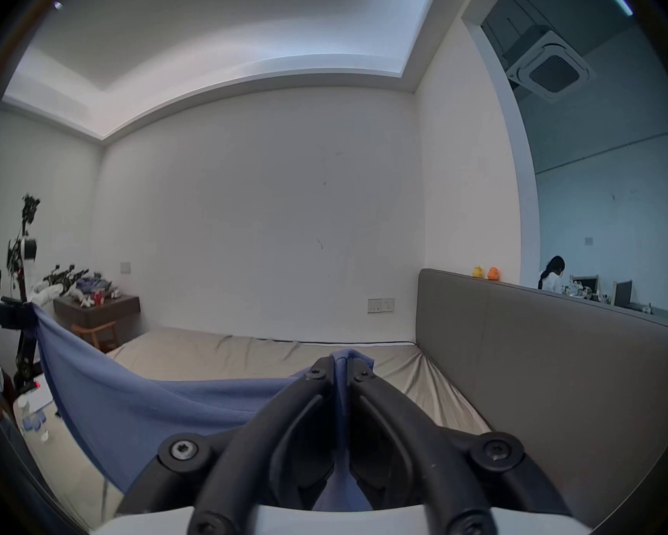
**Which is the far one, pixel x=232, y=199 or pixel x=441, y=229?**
Pixel x=232, y=199

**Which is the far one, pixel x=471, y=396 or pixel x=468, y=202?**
Pixel x=468, y=202

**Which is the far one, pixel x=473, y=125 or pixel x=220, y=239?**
Pixel x=220, y=239

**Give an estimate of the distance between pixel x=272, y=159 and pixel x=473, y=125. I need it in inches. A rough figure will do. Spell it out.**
Forty-eight inches

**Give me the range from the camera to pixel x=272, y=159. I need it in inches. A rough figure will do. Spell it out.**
Fifty-two inches

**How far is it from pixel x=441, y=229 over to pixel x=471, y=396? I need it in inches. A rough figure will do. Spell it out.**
Thirty-three inches

